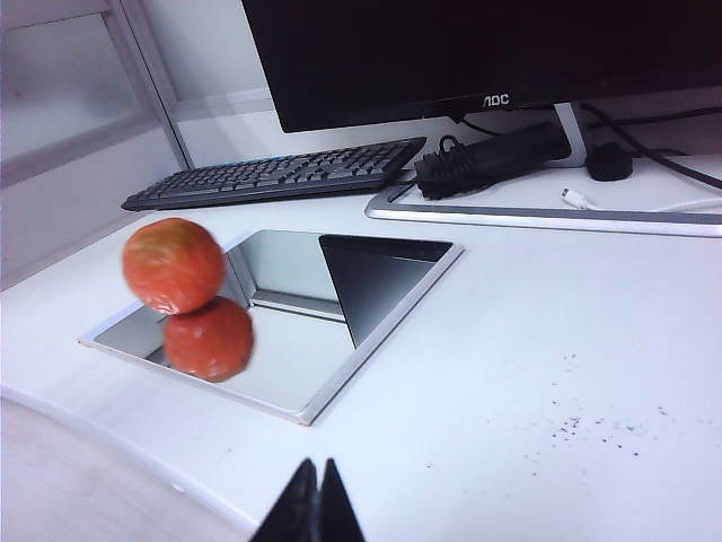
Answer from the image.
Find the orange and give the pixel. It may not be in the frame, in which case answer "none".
[173, 265]
